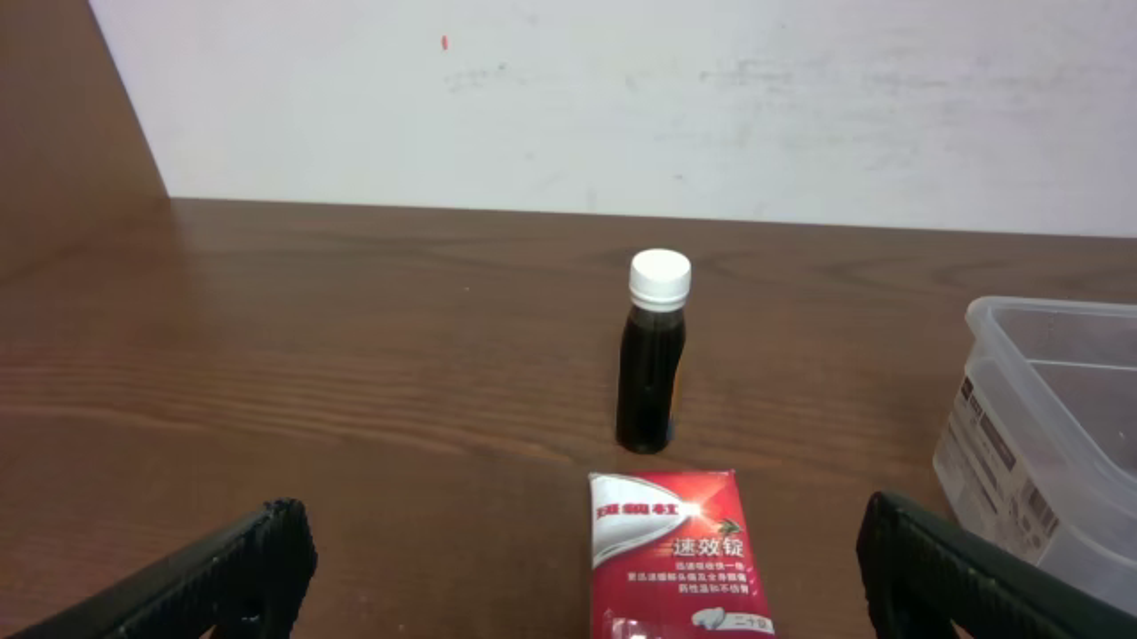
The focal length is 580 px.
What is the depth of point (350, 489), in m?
0.311
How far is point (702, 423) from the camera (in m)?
0.352
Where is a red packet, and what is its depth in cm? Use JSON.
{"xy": [677, 583], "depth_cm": 22.4}
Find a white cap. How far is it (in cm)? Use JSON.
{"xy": [661, 267], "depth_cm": 28.0}
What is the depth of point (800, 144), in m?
0.544
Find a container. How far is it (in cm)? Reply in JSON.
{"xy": [1036, 451], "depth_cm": 22.9}
